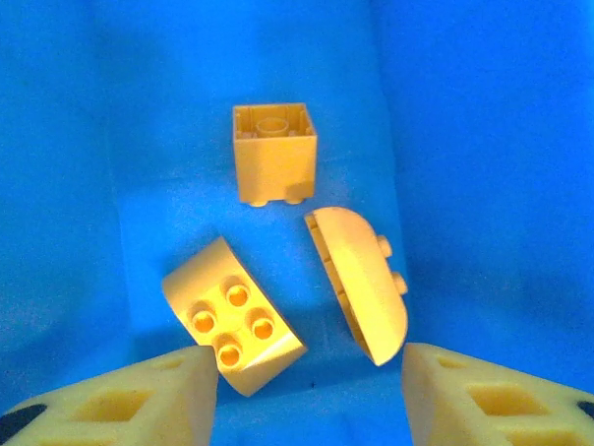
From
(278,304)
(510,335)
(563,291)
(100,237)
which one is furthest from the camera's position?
(278,304)

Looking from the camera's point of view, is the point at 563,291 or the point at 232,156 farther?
the point at 232,156

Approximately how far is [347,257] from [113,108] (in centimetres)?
11.9

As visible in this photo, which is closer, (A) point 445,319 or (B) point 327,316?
(A) point 445,319

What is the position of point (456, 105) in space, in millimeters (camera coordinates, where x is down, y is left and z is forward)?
(-38, -52, 124)

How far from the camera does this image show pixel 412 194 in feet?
0.54

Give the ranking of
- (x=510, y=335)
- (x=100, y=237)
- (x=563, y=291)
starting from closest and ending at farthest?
(x=563, y=291), (x=510, y=335), (x=100, y=237)

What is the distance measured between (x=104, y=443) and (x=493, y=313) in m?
0.11

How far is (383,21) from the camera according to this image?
0.558 feet

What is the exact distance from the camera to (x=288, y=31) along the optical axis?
177 millimetres

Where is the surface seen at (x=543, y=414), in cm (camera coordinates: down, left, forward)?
(3.0, -3.9, 6.0)

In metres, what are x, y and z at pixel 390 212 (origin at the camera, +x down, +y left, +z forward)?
(-0.005, -0.044, 0.180)

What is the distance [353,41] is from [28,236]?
0.503 feet

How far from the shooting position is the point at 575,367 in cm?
8.8

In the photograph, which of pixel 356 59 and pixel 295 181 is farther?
pixel 356 59

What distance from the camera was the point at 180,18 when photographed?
0.565 ft

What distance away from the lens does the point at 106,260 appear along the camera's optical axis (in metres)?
0.15

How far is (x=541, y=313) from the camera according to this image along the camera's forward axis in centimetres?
9.7

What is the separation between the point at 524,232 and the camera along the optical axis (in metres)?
0.10

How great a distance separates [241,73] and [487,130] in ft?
0.36

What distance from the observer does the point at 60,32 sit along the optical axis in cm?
13.8

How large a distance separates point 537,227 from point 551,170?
0.01 meters

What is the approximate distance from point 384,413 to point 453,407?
0.10m
